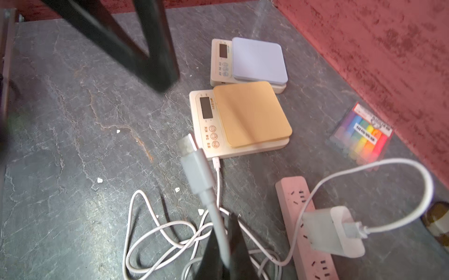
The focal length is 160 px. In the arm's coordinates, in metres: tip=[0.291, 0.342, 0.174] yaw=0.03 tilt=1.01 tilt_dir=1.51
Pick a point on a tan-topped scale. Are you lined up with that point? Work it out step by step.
Tan-topped scale: pixel (242, 120)
Going straight down, the gripper lands at: (208, 233)
Error right in the image ≈ 0.051 m
Error up in the image ≈ 0.163 m
Image right, in the arm's axes = (cos(yaw), sin(yaw)) = (cos(0.03), sin(0.03)) = (1.000, 0.030)
Image up, in the arm's axes = (-sin(yaw), cos(yaw)) = (-0.030, 1.000)
Move = error right * image right + error up * image up = 0.051 * (1.000, 0.030) + 0.163 * (-0.030, 1.000) = (0.046, 0.165) m
New position = tip + move = (0.291, 0.342) + (0.046, 0.165) = (0.337, 0.507) m
Distance to move = sqrt(0.046^2 + 0.165^2) = 0.171 m
Lined up (within 0.02 m)? 0.171 >= 0.02, so no
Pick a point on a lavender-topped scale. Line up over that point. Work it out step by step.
Lavender-topped scale: pixel (255, 63)
Going straight down, the gripper lands at: (208, 233)
Error right in the image ≈ 0.087 m
Error up in the image ≈ 0.311 m
Image right, in the arm's axes = (cos(yaw), sin(yaw)) = (cos(0.03), sin(0.03)) = (1.000, 0.030)
Image up, in the arm's axes = (-sin(yaw), cos(yaw)) = (-0.030, 1.000)
Move = error right * image right + error up * image up = 0.087 * (1.000, 0.030) + 0.311 * (-0.030, 1.000) = (0.078, 0.314) m
New position = tip + move = (0.291, 0.342) + (0.078, 0.314) = (0.369, 0.656) m
Distance to move = sqrt(0.078^2 + 0.314^2) = 0.324 m
Lined up before the move (within 0.02 m)? 0.324 >= 0.02, so no
